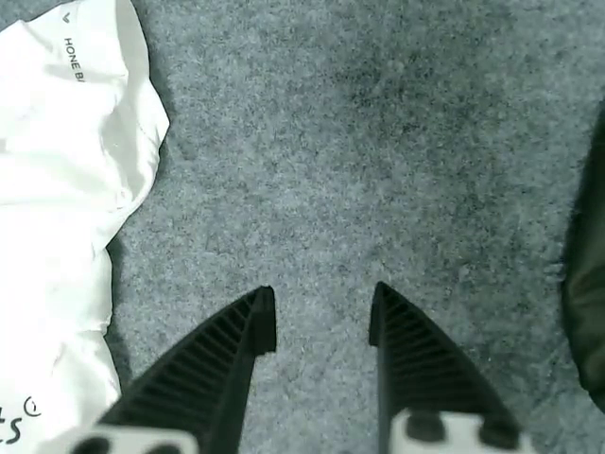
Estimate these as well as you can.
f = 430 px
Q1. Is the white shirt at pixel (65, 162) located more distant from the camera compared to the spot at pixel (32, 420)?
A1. no

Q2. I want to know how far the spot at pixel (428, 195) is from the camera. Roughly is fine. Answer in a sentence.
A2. The depth is 0.22 m.

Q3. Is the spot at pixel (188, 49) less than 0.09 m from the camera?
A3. no

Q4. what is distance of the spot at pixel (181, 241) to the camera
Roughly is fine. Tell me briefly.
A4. Looks like 0.23 m.

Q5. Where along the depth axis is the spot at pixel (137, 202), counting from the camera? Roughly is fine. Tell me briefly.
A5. Looks like 0.21 m.

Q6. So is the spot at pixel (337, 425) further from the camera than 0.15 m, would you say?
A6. yes

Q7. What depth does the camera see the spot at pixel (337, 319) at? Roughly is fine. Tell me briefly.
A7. Depth: 0.23 m.

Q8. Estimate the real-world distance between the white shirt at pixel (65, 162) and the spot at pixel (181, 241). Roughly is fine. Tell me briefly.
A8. approx 0.07 m

